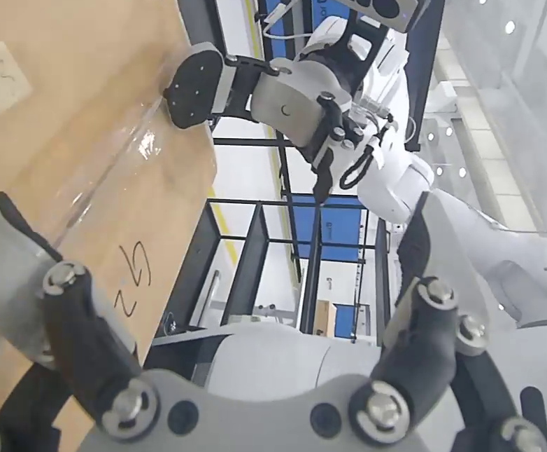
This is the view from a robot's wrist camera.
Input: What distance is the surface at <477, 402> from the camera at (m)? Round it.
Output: 0.08 m.
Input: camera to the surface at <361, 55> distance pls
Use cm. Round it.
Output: 27 cm.
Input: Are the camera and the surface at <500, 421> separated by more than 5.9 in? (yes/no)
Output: No.
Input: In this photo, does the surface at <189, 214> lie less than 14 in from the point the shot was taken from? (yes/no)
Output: Yes.
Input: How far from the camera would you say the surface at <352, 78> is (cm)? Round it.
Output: 28 cm.
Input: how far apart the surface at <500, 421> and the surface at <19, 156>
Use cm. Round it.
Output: 16 cm.
